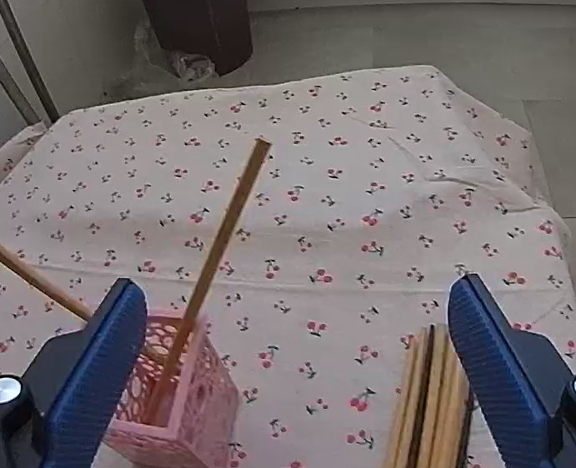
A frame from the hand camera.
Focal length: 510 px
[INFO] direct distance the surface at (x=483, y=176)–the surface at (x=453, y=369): 19 cm.
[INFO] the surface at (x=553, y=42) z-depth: 100 cm.
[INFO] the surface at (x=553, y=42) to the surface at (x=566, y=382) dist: 117 cm.
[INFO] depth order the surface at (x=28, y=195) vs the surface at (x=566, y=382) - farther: The surface at (x=28, y=195).
